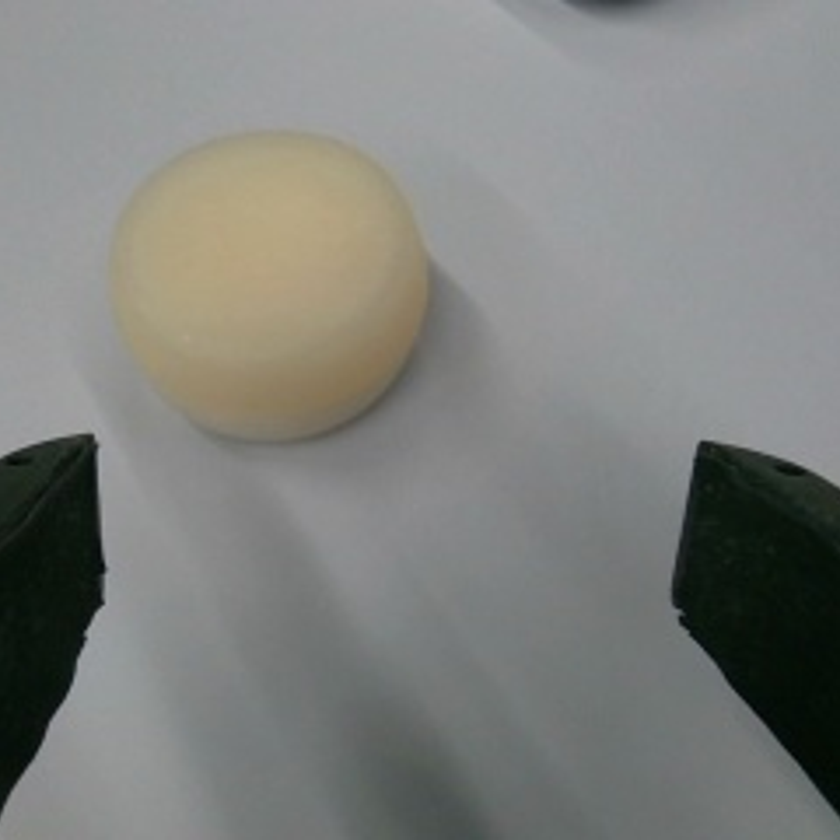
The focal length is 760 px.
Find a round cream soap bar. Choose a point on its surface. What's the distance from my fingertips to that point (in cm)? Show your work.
Where the fingertips would meet: pixel (374, 464), depth ~ 11.2 cm
Round cream soap bar: pixel (271, 260), depth ~ 14.7 cm
Forward = object depth - fingertip depth = 14.7 - 11.2 = 3.5 cm
Right of the fingertips ~ -1.7 cm
Down from the fingertips ~ -3.7 cm
Total distance = sqrt(forward**2 + right**2 + down**2) = sqrt(3.5**2 + (-1.7)**2 + (-3.7)**2) = 5.4 cm
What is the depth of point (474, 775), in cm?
13.4
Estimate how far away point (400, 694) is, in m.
0.141
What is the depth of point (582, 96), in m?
0.209
